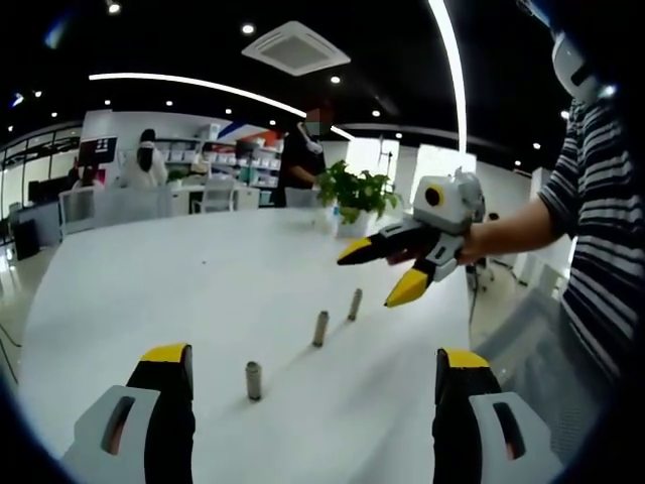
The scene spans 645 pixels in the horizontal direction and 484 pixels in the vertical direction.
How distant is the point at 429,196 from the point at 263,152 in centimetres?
503.6

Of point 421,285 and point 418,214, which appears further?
point 418,214

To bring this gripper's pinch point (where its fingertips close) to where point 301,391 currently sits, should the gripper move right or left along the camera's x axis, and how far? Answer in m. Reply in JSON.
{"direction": "left", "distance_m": 0.024}

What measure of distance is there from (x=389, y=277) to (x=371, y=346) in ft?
0.96

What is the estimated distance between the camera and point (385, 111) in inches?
151.56

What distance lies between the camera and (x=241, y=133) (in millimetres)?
4459

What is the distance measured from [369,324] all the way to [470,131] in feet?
15.83

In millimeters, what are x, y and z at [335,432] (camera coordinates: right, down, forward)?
(15, 181, 155)

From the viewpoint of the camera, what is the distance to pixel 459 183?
209 millimetres

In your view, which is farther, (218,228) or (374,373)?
(218,228)

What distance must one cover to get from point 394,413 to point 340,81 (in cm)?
425.2

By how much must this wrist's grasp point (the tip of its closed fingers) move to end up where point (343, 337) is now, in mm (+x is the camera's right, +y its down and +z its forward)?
(32, 75, 192)

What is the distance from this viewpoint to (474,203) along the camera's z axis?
0.20 metres

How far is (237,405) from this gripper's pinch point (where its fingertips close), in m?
0.15

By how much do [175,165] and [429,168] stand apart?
5723 mm

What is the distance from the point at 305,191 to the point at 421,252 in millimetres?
1303

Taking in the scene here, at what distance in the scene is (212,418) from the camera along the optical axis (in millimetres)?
141

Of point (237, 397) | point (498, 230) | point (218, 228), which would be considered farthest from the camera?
point (218, 228)

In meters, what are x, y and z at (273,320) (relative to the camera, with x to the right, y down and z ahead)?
(-0.073, 0.111, 0.323)

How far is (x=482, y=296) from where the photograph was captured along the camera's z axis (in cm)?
230.1

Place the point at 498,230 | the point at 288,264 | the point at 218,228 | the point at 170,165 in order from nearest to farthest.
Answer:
the point at 498,230
the point at 288,264
the point at 218,228
the point at 170,165

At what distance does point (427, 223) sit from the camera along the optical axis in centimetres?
25.9

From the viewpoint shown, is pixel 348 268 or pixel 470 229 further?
pixel 348 268

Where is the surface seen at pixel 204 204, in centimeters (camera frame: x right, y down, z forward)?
(-150.5, -59.9, 245.0)

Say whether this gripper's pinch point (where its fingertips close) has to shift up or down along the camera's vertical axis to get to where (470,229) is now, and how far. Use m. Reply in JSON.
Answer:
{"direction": "up", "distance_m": 0.087}

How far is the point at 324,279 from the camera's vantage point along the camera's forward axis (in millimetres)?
492

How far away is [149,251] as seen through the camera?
1.535 feet
